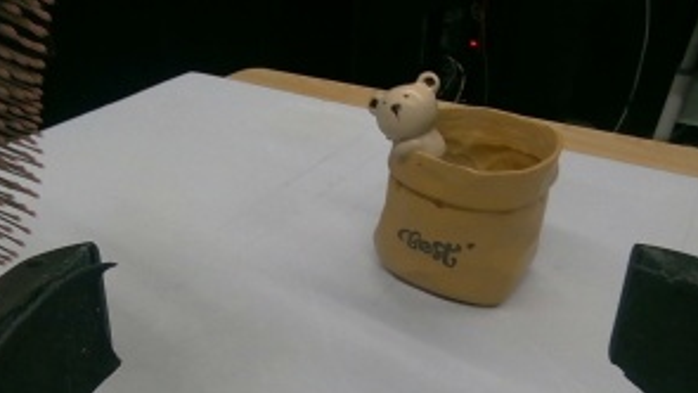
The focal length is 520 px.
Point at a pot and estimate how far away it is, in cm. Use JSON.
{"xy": [467, 204], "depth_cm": 22.5}
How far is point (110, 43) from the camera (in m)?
1.264
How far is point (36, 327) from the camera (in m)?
0.068
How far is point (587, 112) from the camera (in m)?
1.600
